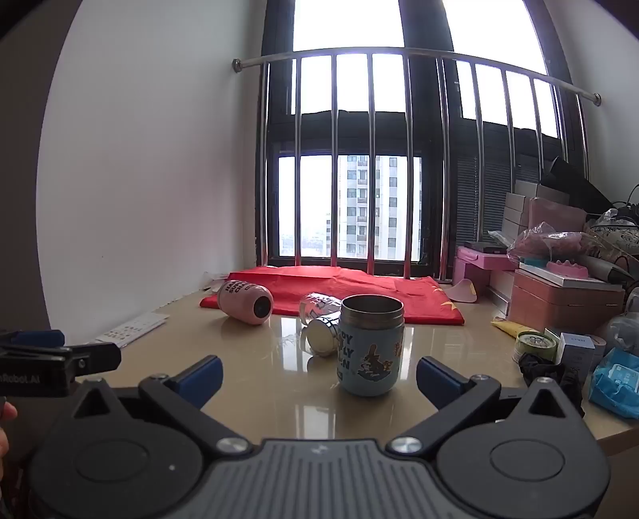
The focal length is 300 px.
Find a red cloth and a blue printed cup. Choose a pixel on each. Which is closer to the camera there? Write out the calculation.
Red cloth: pixel (427, 305), depth ≈ 72.8 cm
Blue printed cup: pixel (371, 321), depth ≈ 32.5 cm
Compare the depths: 32.5 < 72.8
Closer to the camera: blue printed cup
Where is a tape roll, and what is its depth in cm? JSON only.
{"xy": [533, 343], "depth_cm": 40.2}
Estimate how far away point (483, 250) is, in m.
0.77
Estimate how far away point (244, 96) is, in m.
1.02
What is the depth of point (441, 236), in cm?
100.1
